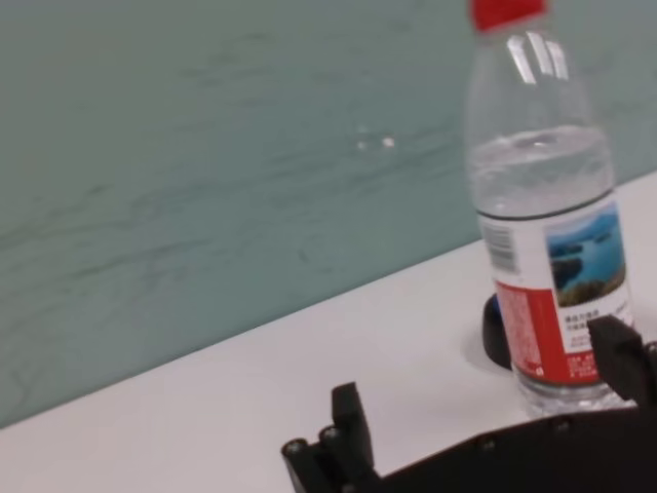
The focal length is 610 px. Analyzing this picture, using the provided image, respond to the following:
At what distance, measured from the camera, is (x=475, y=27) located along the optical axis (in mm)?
274

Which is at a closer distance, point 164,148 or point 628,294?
point 628,294

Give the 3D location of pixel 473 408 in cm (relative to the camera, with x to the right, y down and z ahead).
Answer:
(8.2, 8.9, 36.7)

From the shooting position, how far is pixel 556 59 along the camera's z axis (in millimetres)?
271

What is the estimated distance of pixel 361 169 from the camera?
56.5cm

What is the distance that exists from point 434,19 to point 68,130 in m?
0.32

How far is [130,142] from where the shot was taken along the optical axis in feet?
1.64

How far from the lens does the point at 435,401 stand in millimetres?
384

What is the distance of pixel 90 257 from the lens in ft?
1.67

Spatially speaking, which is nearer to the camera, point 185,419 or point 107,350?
point 185,419

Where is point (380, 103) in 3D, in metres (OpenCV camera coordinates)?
(0.040, -0.139, 0.554)

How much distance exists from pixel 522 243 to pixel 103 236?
35.7 centimetres

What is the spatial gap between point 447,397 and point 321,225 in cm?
23.0

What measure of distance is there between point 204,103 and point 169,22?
65 millimetres

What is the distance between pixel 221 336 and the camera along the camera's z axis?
0.56m

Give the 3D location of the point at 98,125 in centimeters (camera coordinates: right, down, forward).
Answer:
(-18.7, -10.4, 48.8)

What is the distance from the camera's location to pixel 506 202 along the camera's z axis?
281mm

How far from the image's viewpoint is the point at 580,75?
60.9cm

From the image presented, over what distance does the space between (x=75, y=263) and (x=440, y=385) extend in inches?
12.24

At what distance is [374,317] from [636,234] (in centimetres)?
23.5

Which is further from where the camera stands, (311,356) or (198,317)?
(198,317)

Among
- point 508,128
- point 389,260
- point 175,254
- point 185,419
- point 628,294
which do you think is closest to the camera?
point 508,128

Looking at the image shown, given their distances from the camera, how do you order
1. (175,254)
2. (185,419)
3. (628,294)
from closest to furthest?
(628,294) < (185,419) < (175,254)
